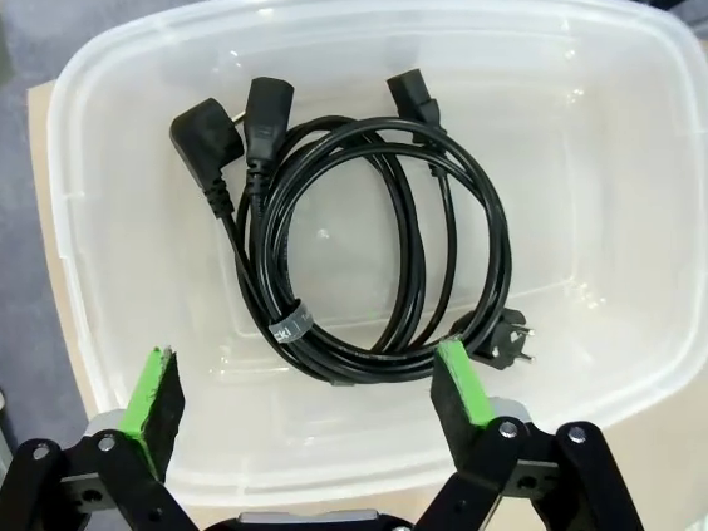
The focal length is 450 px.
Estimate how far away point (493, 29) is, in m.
0.19
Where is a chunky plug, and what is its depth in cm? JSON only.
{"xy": [203, 136], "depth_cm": 22.5}
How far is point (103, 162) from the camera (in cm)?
18.5
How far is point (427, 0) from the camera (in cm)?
16.3
